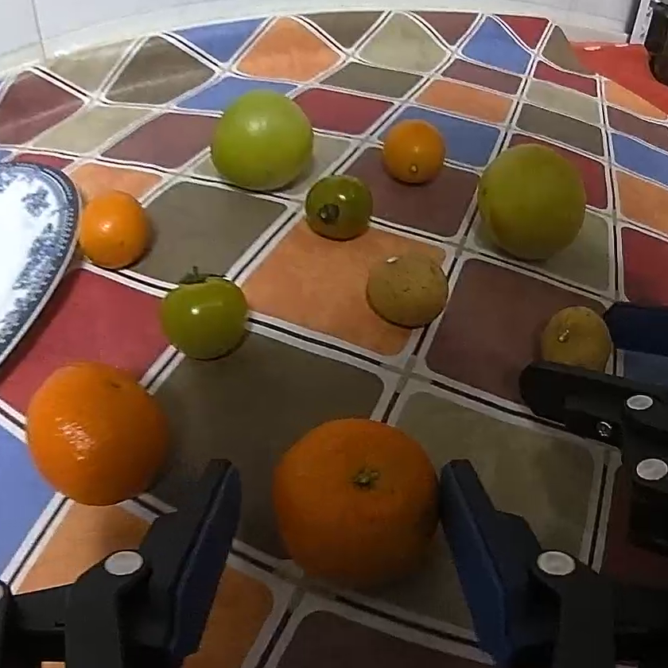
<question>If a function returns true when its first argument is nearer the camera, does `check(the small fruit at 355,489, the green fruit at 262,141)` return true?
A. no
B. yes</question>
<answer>B</answer>
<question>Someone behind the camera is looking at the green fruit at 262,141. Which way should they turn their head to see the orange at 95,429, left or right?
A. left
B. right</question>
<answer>A</answer>
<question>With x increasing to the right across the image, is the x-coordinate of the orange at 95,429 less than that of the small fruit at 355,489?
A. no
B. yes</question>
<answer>B</answer>
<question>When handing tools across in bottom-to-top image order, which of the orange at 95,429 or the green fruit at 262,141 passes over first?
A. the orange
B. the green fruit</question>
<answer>A</answer>
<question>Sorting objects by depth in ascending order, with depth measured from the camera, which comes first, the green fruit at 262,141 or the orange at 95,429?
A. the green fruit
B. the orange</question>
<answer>B</answer>
